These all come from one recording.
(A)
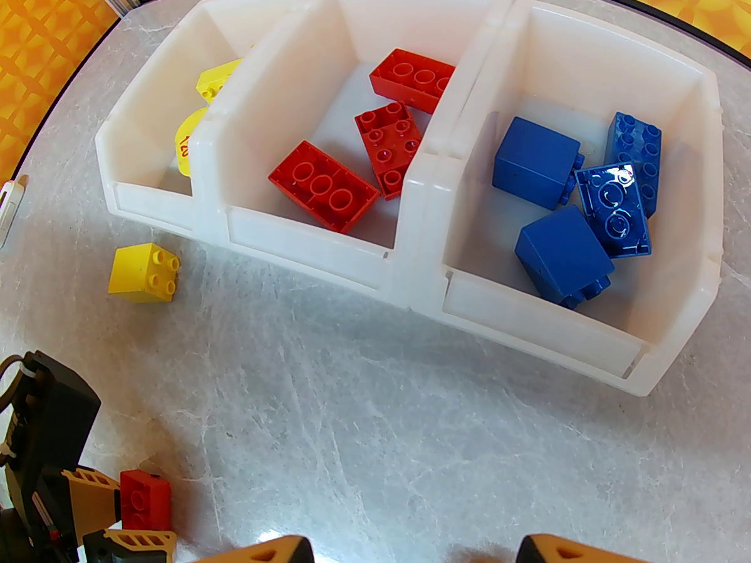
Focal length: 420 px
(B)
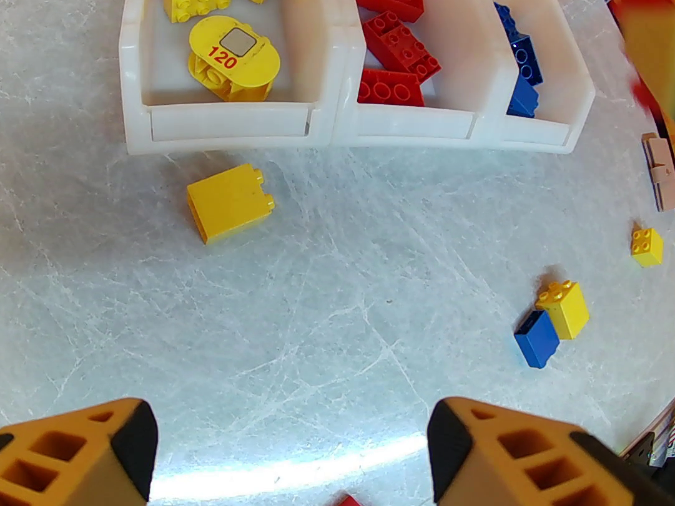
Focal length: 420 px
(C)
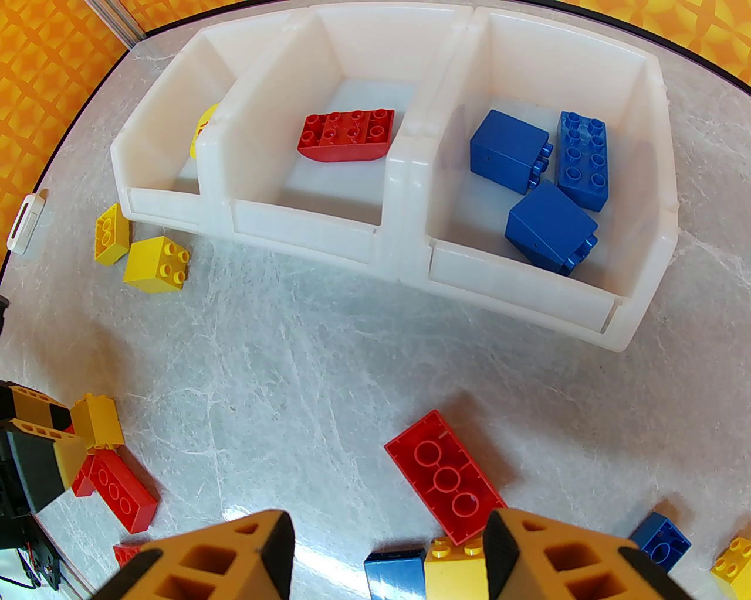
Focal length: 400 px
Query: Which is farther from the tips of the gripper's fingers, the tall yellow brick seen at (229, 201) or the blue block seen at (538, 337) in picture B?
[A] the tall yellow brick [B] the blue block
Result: B
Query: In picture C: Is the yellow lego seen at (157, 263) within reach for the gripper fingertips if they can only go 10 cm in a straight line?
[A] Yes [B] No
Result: B
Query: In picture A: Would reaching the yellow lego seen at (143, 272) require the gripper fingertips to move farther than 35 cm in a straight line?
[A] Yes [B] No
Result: B
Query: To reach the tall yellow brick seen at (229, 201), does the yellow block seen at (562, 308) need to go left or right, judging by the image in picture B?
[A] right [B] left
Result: B
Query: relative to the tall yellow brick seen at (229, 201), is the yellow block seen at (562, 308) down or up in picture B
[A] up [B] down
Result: B
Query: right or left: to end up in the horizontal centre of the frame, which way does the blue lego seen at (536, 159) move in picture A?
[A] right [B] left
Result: B
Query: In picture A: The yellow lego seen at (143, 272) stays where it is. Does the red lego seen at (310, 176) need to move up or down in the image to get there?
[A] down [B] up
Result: A
